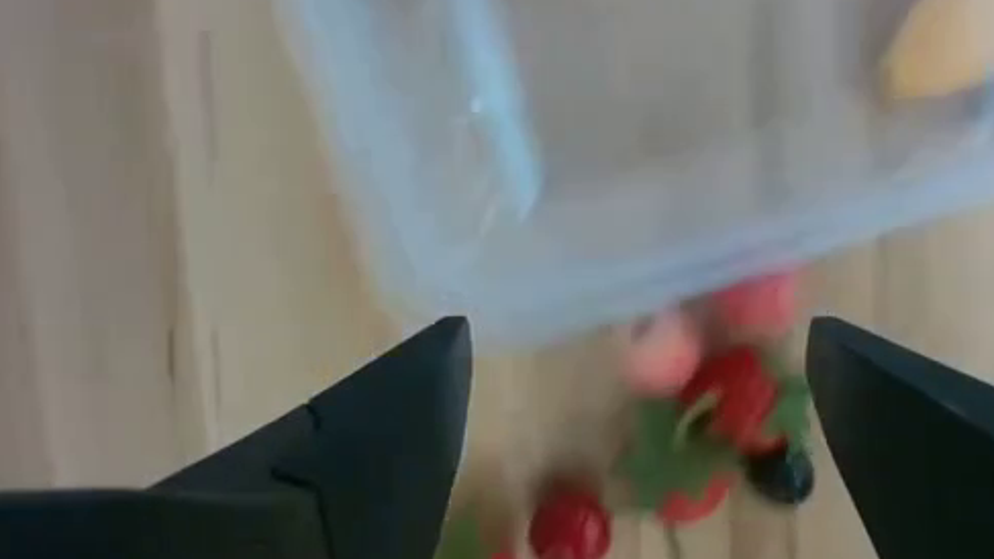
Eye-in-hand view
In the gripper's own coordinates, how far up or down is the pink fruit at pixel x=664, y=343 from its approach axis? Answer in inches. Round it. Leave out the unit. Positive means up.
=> -2
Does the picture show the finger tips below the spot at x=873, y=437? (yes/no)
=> no
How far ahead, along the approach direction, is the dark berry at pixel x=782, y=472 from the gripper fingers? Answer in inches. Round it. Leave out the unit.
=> 3
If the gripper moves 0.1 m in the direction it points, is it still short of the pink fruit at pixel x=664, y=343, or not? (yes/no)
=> no
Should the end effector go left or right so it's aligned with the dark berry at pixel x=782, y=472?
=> right
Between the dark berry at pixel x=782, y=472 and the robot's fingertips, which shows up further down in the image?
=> the dark berry at pixel x=782, y=472
